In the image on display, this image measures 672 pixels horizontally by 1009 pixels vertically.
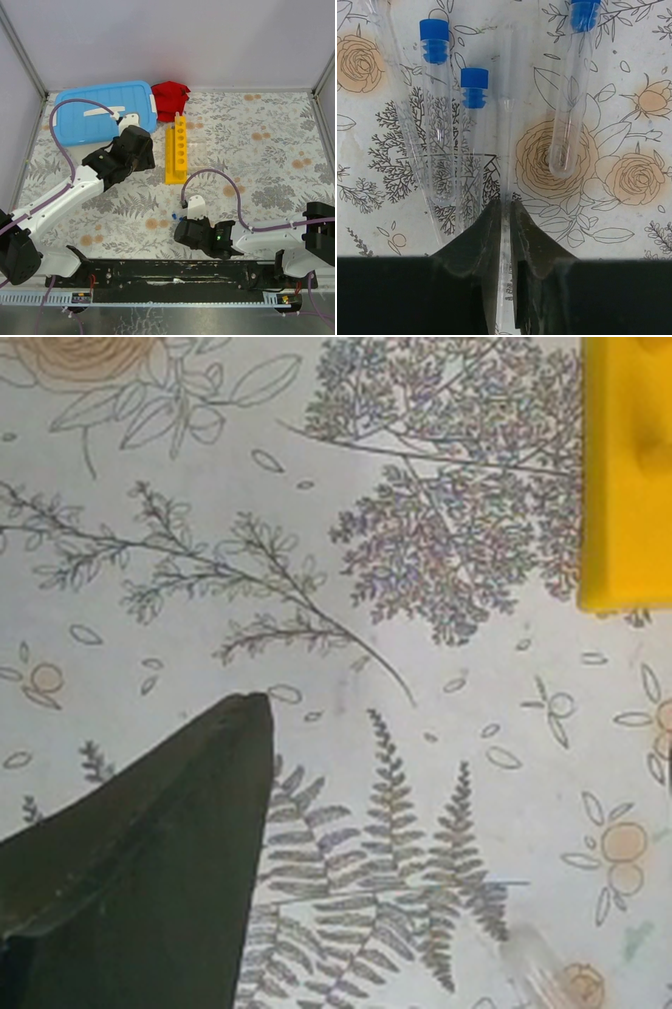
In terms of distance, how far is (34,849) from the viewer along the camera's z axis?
0.100m

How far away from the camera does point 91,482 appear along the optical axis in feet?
1.016

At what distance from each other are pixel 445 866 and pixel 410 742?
0.113ft

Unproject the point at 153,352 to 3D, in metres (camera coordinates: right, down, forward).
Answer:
(-0.045, -0.081, 0.307)

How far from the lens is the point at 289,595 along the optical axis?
1.035ft

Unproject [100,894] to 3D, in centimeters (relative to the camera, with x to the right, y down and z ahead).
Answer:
(-1.6, 1.6, 9.1)

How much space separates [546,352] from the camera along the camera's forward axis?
312 millimetres

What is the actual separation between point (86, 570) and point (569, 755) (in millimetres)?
134

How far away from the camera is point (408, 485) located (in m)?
0.314

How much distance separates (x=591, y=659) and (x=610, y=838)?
0.160 ft

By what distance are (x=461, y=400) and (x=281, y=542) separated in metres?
0.060

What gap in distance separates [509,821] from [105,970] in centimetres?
24.3

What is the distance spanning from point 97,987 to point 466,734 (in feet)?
0.783

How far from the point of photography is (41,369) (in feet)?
1.004

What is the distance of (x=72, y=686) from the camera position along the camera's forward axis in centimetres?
31.5

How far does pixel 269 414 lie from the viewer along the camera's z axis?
0.310 m

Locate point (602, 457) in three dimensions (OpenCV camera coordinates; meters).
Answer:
(0.069, -0.055, 0.304)

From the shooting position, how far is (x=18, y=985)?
75 mm
